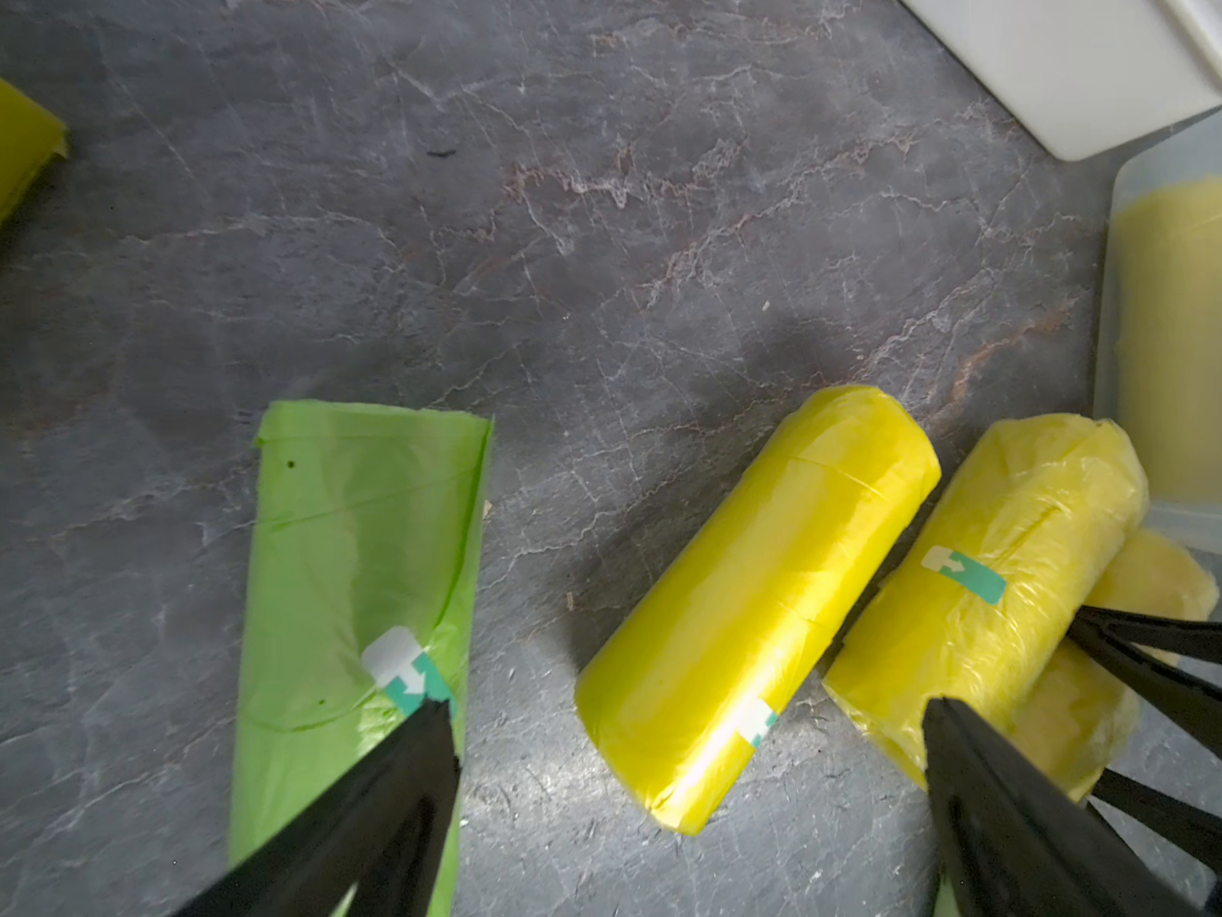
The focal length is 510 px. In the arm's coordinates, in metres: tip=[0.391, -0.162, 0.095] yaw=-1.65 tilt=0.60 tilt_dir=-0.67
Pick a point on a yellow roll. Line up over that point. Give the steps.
Yellow roll: pixel (683, 692)
Where the gripper would land: (608, 629)
Gap right in the picture ~ 0.016 m
Gap up in the picture ~ -0.011 m
Picture right, in the arm's axes = (cos(yaw), sin(yaw)) = (cos(-1.65), sin(-1.65)) = (-0.079, -0.997)
Picture up, in the arm's axes = (-sin(yaw), cos(yaw)) = (0.997, -0.079)
Move = gap right * picture right + gap up * picture up = 0.016 * (-0.079, -0.997) + (-0.011) * (0.997, -0.079) = (-0.012, -0.015) m
Goal = tip + move = (0.391, -0.162) + (-0.012, -0.015) = (0.379, -0.177) m
Distance to move = sqrt((-0.012)**2 + (-0.015)**2) = 0.019 m
Already lined up (within 0.02 m)? 0.019 < 0.02, so yes
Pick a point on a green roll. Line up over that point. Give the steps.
Green roll: pixel (367, 533)
Where the gripper would land: (608, 629)
Gap right in the picture ~ -0.058 m
Gap up in the picture ~ 0.034 m
Picture right, in the arm's axes = (cos(yaw), sin(yaw)) = (cos(-1.65), sin(-1.65)) = (-0.079, -0.997)
Picture up, in the arm's axes = (-sin(yaw), cos(yaw)) = (0.997, -0.079)
Move = gap right * picture right + gap up * picture up = -0.058 * (-0.079, -0.997) + 0.034 * (0.997, -0.079) = (0.038, 0.055) m
Goal = tip + move = (0.391, -0.162) + (0.038, 0.055) = (0.429, -0.107) m
Distance to move = sqrt(0.038**2 + 0.055**2) = 0.067 m
Already lined up (within 0.02 m)? 0.067 >= 0.02, so no
